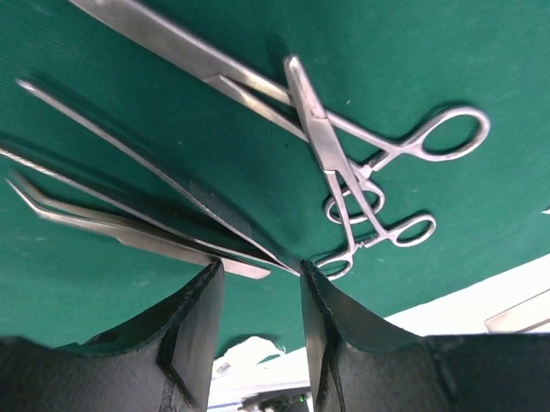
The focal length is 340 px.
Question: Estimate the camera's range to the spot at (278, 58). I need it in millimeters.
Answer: 79mm.

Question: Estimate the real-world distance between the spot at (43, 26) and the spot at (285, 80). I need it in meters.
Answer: 0.051m.

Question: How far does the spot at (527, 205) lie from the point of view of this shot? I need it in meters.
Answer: 0.183m.

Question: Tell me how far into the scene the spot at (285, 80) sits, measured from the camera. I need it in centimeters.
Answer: 8.4cm.

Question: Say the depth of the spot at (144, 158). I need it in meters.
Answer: 0.091m.

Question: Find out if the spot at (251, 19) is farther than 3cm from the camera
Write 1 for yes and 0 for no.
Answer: 1

